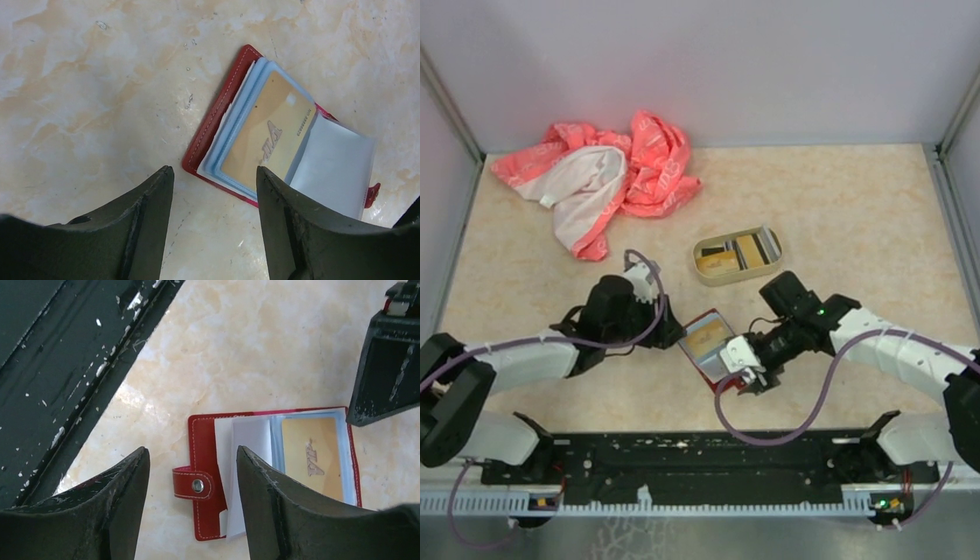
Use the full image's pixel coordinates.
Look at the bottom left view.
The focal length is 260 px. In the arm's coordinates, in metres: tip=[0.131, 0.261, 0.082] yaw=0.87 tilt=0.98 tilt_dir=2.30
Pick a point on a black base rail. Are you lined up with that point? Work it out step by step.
Black base rail: pixel (15, 361)
Spot straight below the gripper: (175, 450)
Offset right in the picture ≈ -0.126 m
Offset up in the picture ≈ 0.067 m
Picture right, in the arm's axes = (cos(yaw), sin(yaw)) = (cos(0.87), sin(0.87)) = (0.645, 0.764)
Picture up, in the arm's axes = (-sin(yaw), cos(yaw)) = (-0.764, 0.645)
Move = offset right · picture right + offset up · picture up = -0.126 · (0.645, 0.764) + 0.067 · (-0.764, 0.645) = (-0.132, -0.053) m
Goal = tip + move = (0.131, 0.261) + (-0.132, -0.053) = (-0.001, 0.208) m
Length of the move = √((-0.132)² + (-0.053)²) = 0.142 m
Lined up (within 0.02 m)? 0.142 ≥ 0.02, so no
